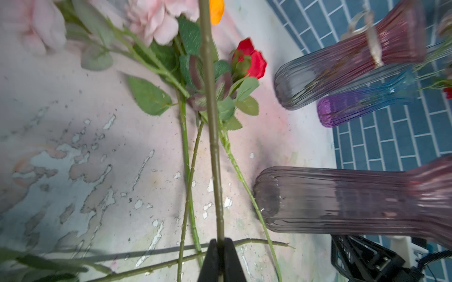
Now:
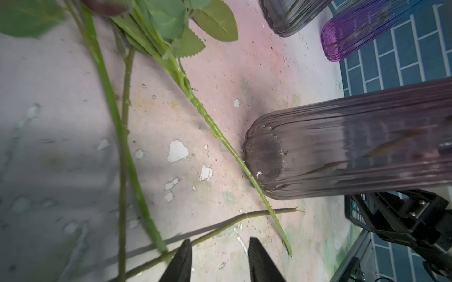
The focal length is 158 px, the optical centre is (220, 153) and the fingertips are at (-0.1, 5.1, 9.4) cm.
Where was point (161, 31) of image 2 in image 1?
[222, 119]
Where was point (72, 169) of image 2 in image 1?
[161, 188]
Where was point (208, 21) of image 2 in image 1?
[241, 103]
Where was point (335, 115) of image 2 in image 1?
[323, 179]
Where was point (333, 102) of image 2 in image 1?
[322, 170]
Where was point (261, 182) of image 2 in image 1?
[264, 216]
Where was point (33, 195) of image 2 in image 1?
[144, 200]
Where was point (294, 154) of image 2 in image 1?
[290, 200]
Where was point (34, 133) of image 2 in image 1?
[150, 165]
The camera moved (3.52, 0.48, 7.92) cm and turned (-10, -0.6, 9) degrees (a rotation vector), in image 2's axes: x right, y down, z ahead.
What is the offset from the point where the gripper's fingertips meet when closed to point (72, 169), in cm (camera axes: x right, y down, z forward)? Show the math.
Match in image 1: (161, 188)
Lens distortion: small
With the camera's turn undone = (161, 188) rotated by (10, 0.6, -9) degrees = (168, 168)
Parallax in x = 168 - 72 = 96 px
Pixels from centre = 168 - 220 = -52 px
Depth = (focal length * move right - pixels from centre * move ahead) / parallax = (158 * 3.52 - (-52) * 7.92) / 96 = (556.16 - (-411.84)) / 96 = 968 / 96 = 10.1 cm
Right of the camera = (x - centre x) * depth / focal length = (72 - 220) * 10.1 / 158 = -9.5 cm
Down from the camera = (y - centre y) * depth / focal length = (169 - 153) * 10.1 / 158 = 1.0 cm
Offset = (right, down, depth) - fingertips = (-9.5, 1.0, 10.1) - (-0.1, 5.1, 9.4) = (-9.4, -4.1, 0.7) cm
Between the fingers? no
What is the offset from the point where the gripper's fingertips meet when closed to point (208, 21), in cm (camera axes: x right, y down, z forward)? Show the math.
Match in image 1: (241, 103)
Lens distortion: small
With the camera's turn undone = (241, 103) rotated by (10, 0.6, -9) degrees = (233, 67)
Parallax in y = 67 - 21 = 46 px
Pixels from centre = 67 - 153 = -86 px
Depth = (focal length * move down - pixels from centre * move ahead) / parallax = (158 * 0.48 - (-86) * 7.92) / 46 = (75.84 - (-681.12)) / 46 = 756.96 / 46 = 16.5 cm
Right of the camera: about -1.2 cm
Down from the camera: about -13.0 cm
Offset = (right, down, depth) - fingertips = (-1.2, -13.0, 16.5) - (-0.1, 5.1, 9.4) = (-1.1, -18.1, 7.1) cm
Between the fingers? no
